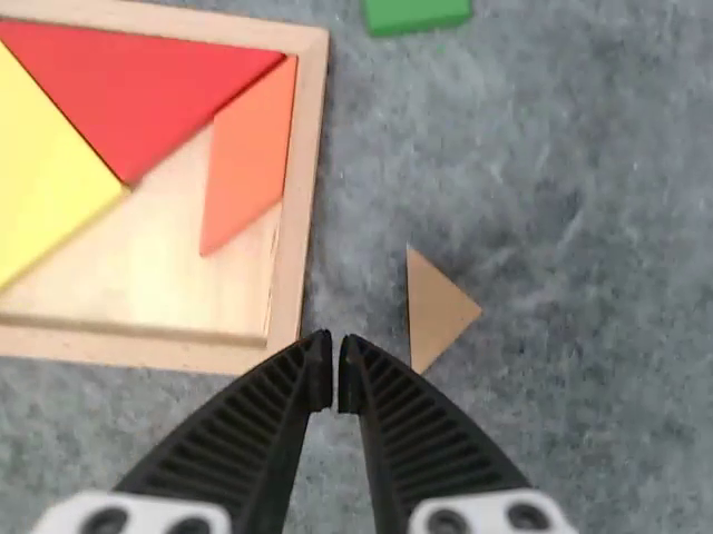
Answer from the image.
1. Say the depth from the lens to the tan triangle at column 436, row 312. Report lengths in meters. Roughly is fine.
Maybe 0.17 m.
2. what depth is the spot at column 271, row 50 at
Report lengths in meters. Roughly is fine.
It's roughly 0.17 m from the lens.
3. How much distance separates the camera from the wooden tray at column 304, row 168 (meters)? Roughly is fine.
It's roughly 0.17 m from the lens.
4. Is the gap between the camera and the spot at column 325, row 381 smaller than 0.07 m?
no
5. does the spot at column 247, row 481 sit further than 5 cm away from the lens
yes
